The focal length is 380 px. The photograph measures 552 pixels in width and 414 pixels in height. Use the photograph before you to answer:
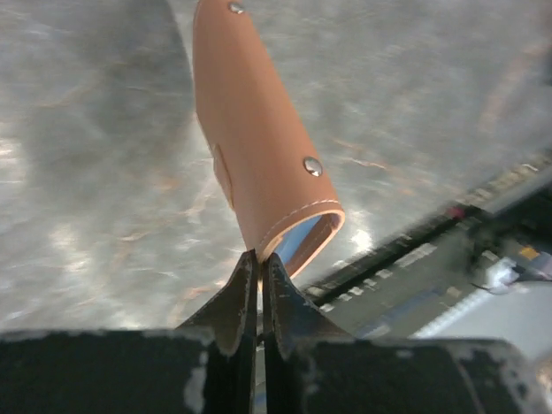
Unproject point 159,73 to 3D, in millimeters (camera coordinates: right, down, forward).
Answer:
(-65, -74, 213)

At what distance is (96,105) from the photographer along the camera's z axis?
20.4 centimetres

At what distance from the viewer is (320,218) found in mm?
136

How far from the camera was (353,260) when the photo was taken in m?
0.349

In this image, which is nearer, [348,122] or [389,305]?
[348,122]

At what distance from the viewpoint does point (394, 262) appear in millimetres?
373

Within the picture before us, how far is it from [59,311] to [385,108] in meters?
0.269

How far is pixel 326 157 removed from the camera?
28.8 centimetres

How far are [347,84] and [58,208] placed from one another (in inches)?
7.98

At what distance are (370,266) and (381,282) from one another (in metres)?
0.023

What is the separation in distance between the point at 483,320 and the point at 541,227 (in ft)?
0.500

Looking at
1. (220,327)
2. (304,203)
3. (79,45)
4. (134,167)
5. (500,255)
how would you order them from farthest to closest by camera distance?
(500,255), (134,167), (79,45), (304,203), (220,327)

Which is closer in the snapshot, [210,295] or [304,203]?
[304,203]

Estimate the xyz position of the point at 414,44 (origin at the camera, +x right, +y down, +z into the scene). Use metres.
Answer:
(0.102, -0.120, 0.286)

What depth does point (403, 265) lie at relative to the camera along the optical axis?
1.249 feet

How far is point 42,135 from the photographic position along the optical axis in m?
0.198

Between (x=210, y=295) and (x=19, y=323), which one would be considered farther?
(x=210, y=295)

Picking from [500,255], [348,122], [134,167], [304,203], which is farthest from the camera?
[500,255]

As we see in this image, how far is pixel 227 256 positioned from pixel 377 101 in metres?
0.161

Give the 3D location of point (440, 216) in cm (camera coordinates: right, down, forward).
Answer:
(16.2, 0.9, 38.1)

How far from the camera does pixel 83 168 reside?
0.213m

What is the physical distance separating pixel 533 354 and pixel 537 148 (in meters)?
0.397

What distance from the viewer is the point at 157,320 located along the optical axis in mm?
274
